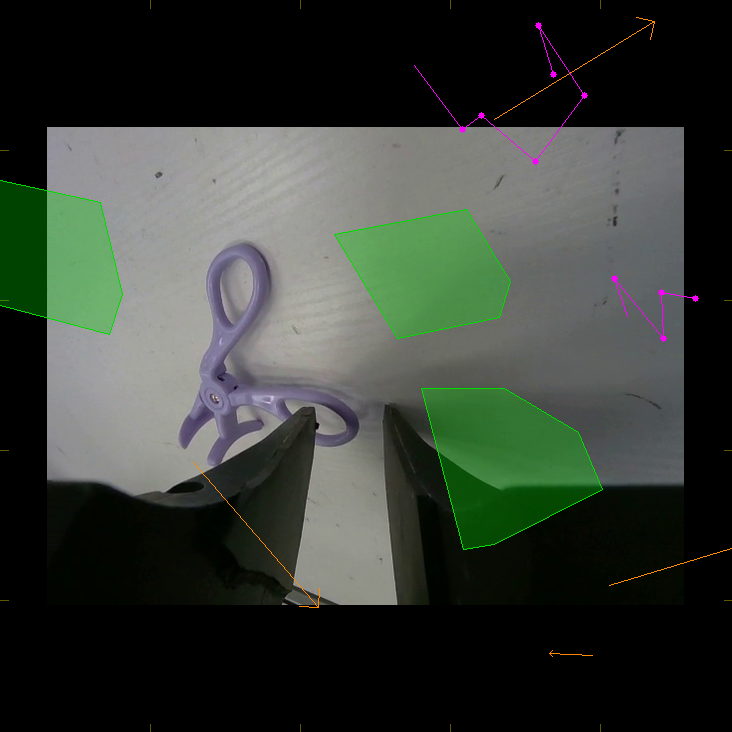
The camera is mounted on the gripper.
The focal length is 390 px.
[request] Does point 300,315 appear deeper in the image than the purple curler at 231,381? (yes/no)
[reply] no
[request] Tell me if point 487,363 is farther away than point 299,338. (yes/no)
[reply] no
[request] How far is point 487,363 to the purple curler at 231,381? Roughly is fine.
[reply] 0.11 m
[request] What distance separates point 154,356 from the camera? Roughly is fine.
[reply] 0.22 m
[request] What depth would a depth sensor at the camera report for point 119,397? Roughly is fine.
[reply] 0.29 m
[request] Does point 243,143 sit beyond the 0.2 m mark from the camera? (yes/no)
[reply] no
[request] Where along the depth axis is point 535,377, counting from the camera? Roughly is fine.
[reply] 0.11 m
